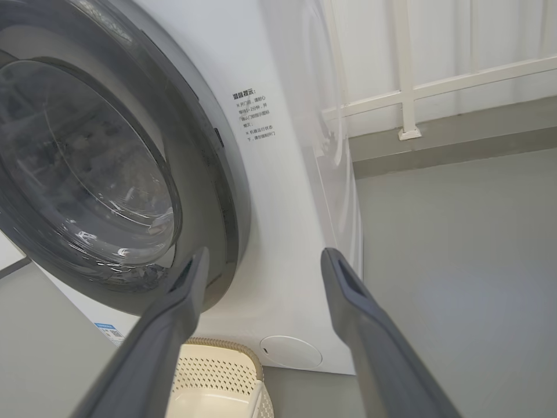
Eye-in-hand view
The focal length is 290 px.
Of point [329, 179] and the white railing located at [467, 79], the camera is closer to point [329, 179].
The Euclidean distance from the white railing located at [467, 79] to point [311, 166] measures 840 mm.
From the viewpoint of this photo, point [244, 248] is 316 mm away.
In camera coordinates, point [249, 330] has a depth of 454 mm.
